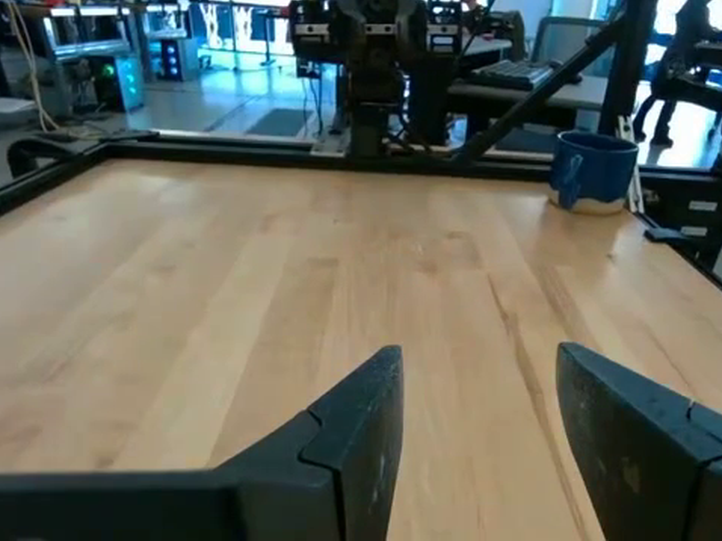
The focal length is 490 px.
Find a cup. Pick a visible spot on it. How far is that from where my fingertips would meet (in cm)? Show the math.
Where the fingertips would meet: pixel (476, 360), depth ≈ 11.0 cm
Cup: pixel (595, 165), depth ≈ 59.9 cm
Ahead = object depth - fingertip depth = 59.9 - 11.0 = 48.9 cm
Right of the fingertips ≈ 19.1 cm
Down from the fingertips ≈ -15.3 cm
Straight-line distance = √(ahead² + right² + down²) = √(48.9² + 19.1² + (-15.3)²) = 54.7 cm
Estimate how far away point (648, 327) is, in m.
0.40
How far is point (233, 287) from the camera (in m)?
0.41
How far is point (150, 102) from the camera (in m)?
3.70
